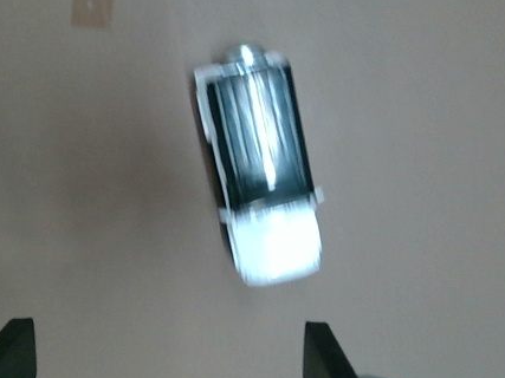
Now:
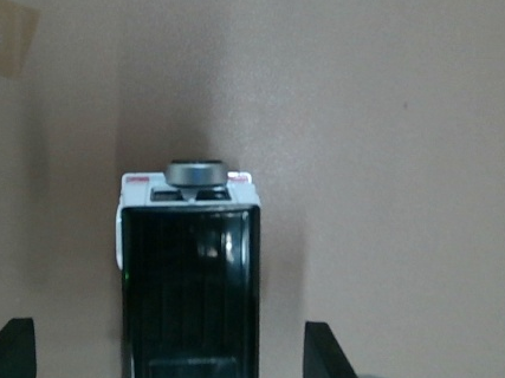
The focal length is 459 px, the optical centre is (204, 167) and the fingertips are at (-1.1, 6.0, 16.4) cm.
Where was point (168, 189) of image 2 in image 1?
[228, 65]
